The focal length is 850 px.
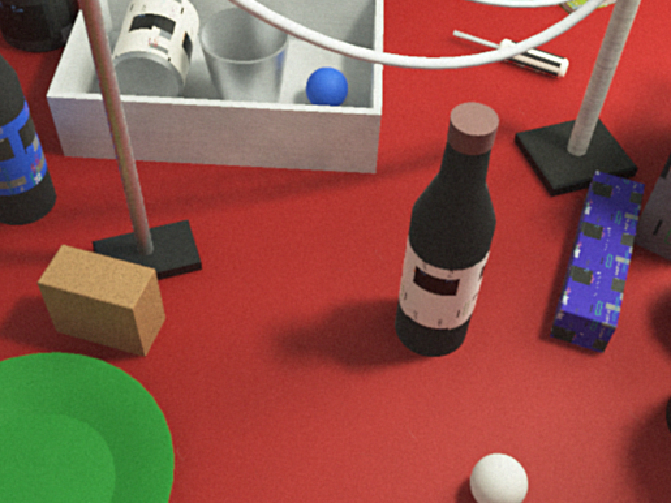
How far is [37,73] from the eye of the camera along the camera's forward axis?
895mm

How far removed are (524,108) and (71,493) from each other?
57.2 centimetres

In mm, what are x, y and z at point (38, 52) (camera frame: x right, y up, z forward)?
(-320, 214, 917)

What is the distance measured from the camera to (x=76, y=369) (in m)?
0.654

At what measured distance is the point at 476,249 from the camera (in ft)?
1.930

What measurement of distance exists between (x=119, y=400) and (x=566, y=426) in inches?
13.42

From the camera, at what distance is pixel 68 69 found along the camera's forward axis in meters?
0.796

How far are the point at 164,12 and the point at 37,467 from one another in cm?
45.7

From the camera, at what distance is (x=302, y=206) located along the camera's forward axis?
789 millimetres

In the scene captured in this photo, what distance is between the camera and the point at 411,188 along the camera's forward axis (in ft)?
2.651

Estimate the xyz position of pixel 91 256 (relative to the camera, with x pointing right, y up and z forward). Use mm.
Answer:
(-189, -4, 660)

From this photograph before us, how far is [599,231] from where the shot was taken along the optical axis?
729mm

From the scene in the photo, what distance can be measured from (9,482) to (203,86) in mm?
446

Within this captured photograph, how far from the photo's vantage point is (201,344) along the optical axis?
2.269 ft
